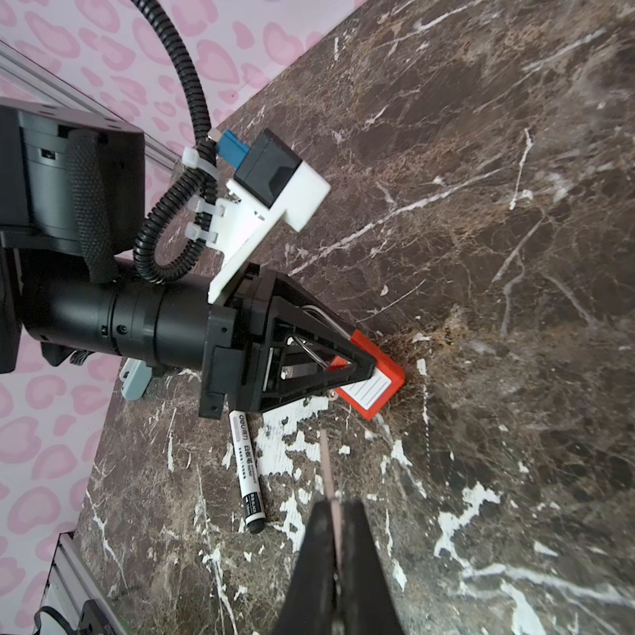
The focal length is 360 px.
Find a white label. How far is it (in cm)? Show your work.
Location: (366, 391)
Endpoints: (354, 400), (379, 369)
Span in the image = sqrt((379 - 354)**2 + (400 - 369)**2) = 40 px
True span ~ 2.7 cm
Distance from the camera = focal length * true span / span in the image = 360 * 2.7 / 40 = 24.3 cm
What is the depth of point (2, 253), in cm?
16.8
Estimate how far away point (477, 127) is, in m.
0.266
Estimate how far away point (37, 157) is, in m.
0.160
